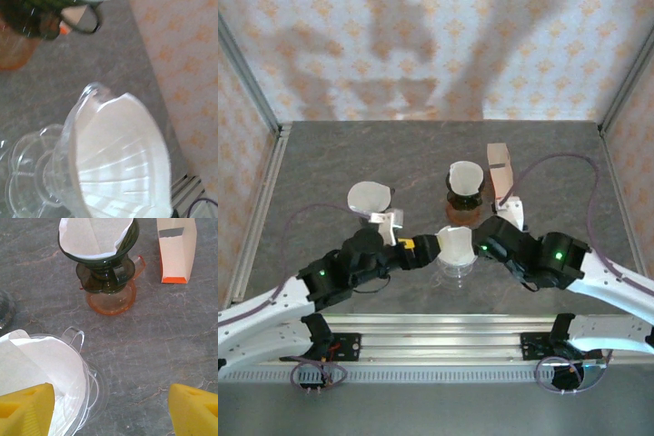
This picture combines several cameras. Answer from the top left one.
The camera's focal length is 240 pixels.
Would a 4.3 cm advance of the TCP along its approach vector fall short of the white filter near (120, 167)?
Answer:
yes
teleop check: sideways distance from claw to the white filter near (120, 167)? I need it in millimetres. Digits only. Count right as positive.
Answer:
+11
